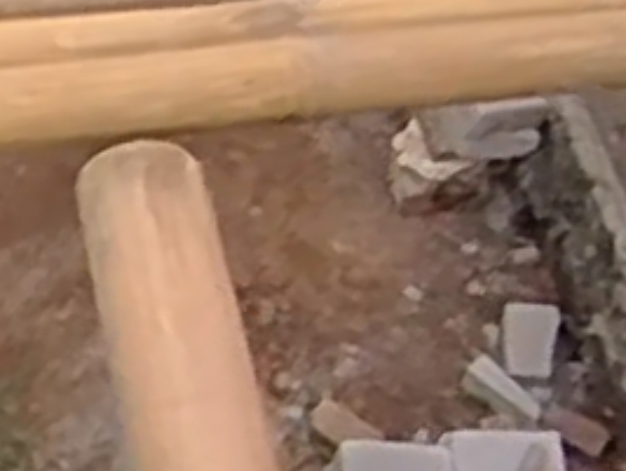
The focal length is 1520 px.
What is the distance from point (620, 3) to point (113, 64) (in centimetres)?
38.2

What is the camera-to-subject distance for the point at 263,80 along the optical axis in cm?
100.4

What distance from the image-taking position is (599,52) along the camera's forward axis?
3.444 feet

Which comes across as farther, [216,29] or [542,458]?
[542,458]

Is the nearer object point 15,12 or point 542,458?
point 15,12

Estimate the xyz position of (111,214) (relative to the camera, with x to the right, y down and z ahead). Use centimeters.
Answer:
(-12.1, -1.3, 91.7)

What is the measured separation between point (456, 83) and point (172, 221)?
0.813 ft

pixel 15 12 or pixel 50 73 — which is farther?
pixel 15 12

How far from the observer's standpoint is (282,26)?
108.1cm

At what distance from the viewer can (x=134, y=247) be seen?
0.899m

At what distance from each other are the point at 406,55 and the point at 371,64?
2.7 centimetres

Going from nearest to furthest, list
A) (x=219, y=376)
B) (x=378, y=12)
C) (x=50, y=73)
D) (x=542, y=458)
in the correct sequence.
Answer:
(x=219, y=376), (x=50, y=73), (x=378, y=12), (x=542, y=458)

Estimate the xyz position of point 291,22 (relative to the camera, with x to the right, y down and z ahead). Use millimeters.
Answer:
(-15, -152, 1077)

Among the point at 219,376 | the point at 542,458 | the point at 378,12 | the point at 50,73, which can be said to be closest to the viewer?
the point at 219,376

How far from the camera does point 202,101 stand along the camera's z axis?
39.56 inches

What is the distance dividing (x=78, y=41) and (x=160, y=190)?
0.156 metres

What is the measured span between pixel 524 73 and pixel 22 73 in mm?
342

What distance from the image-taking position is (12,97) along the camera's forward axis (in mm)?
952

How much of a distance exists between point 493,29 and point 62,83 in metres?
0.308

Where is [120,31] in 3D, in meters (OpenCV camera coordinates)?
(-0.132, -0.140, 1.040)

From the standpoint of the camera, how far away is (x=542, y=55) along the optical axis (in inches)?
41.21

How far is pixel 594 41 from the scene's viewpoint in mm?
1057

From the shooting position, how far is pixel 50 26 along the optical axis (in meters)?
1.033
